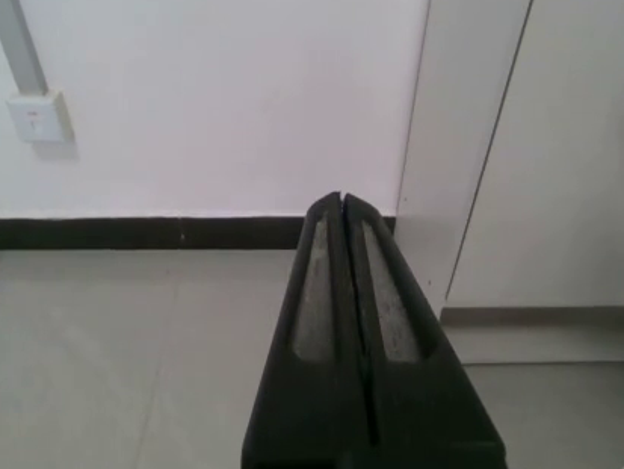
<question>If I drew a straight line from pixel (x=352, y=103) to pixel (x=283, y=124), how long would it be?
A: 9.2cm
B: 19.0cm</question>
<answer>A</answer>
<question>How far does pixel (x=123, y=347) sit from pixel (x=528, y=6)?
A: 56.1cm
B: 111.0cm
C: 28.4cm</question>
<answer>A</answer>
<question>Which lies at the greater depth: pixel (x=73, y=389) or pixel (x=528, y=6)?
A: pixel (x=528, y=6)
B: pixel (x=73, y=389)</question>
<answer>B</answer>
